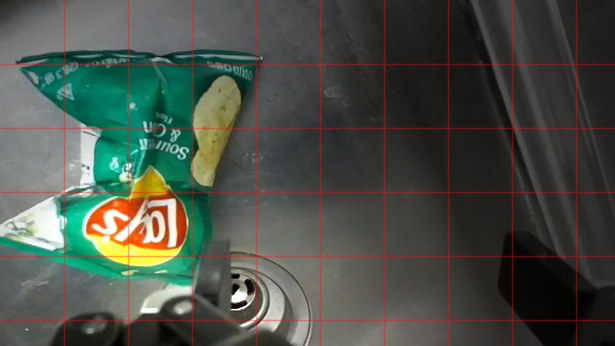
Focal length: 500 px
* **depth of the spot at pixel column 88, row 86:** 25cm
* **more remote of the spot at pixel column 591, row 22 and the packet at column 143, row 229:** the packet at column 143, row 229
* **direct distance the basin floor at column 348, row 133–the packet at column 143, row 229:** 15cm
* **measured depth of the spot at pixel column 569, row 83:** 20cm
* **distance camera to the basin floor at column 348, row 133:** 33cm
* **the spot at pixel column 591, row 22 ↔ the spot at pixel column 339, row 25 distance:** 15cm
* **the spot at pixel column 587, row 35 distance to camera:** 20cm
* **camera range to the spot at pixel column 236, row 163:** 33cm
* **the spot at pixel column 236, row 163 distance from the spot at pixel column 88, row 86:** 11cm
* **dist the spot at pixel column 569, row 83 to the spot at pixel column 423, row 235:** 17cm
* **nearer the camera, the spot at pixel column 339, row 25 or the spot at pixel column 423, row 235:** the spot at pixel column 339, row 25
